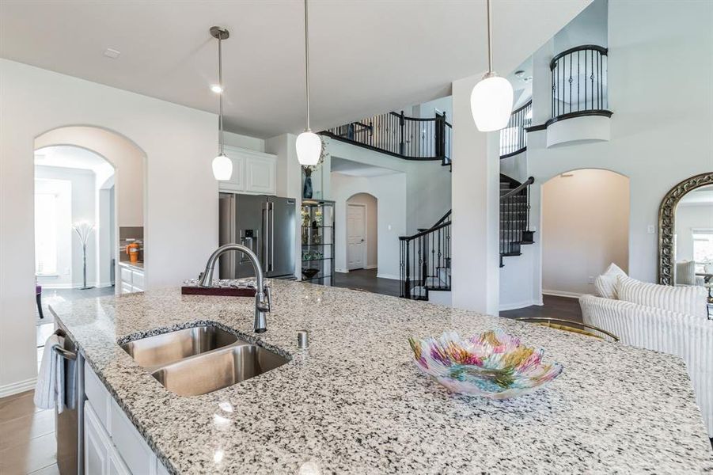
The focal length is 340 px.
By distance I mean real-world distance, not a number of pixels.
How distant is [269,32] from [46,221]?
7.94 meters

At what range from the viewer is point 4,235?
275 centimetres

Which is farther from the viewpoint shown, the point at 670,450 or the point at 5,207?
the point at 5,207

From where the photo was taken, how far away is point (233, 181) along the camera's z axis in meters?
4.35

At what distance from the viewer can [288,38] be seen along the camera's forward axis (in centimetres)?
246

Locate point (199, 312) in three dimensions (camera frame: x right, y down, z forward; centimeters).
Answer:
(-83, 39, 177)

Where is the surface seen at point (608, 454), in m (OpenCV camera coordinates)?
(0.47, 0.41, 0.63)

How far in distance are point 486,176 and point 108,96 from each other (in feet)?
12.0

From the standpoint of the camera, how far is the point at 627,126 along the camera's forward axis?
4863 millimetres

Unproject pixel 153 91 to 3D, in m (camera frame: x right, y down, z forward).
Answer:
(-2.04, -1.46, 3.38)

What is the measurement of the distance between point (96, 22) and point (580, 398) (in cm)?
325

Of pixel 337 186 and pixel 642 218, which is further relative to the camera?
pixel 337 186

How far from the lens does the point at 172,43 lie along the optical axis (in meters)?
2.51

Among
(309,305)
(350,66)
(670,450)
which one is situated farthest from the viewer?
(350,66)

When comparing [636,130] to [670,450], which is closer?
[670,450]

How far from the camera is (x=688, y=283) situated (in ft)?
14.3

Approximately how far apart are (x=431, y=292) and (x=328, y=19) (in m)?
3.66

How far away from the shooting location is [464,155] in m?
3.14

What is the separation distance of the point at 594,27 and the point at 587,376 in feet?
22.7

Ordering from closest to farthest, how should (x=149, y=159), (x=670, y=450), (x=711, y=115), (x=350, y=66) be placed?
(x=670, y=450)
(x=350, y=66)
(x=149, y=159)
(x=711, y=115)

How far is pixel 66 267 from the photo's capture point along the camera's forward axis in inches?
294

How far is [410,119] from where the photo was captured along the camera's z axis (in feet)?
27.1

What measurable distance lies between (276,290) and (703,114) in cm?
572
